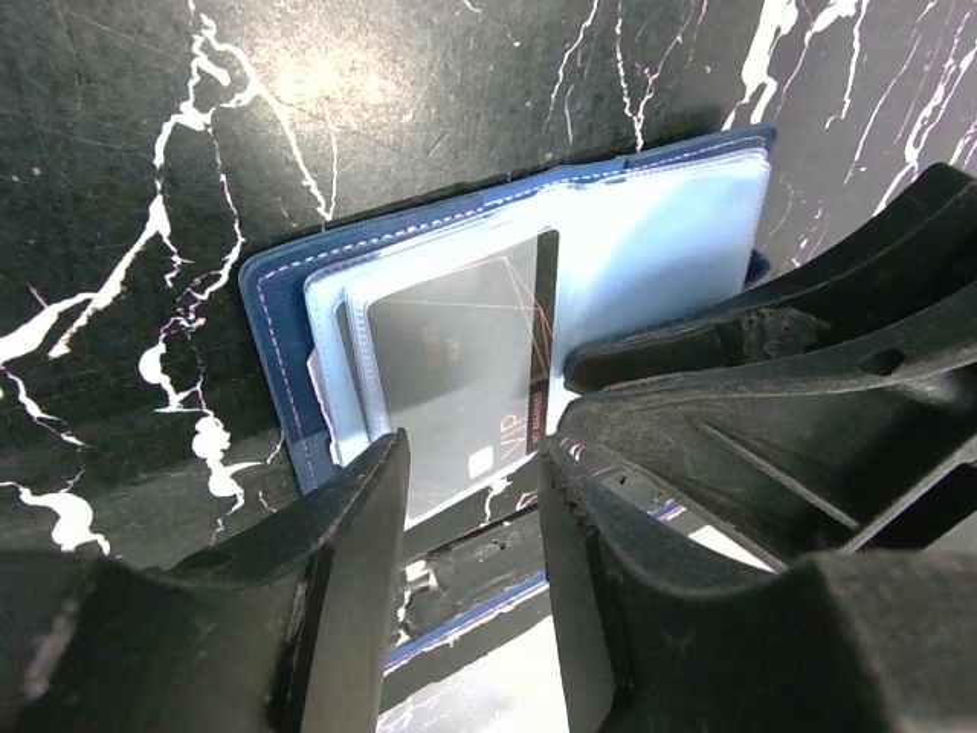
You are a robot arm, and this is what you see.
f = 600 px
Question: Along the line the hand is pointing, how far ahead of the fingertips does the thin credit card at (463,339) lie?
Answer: 2.3 centimeters

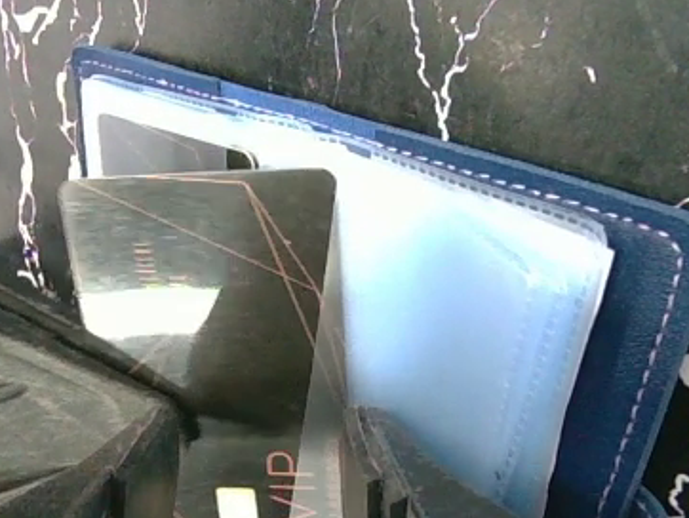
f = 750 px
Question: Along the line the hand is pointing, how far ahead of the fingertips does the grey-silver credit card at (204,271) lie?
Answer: 1.9 centimeters

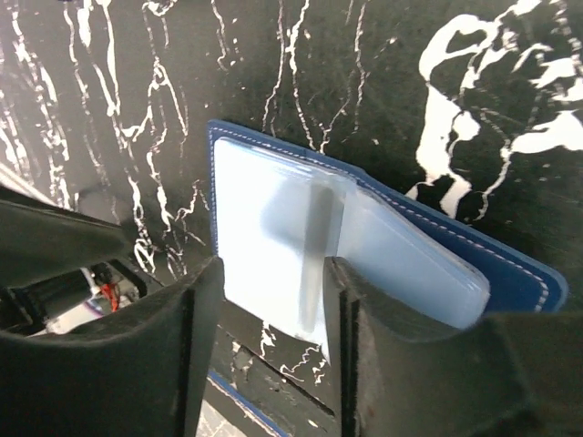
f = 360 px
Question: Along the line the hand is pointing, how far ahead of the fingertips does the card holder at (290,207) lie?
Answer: 2.2 centimeters

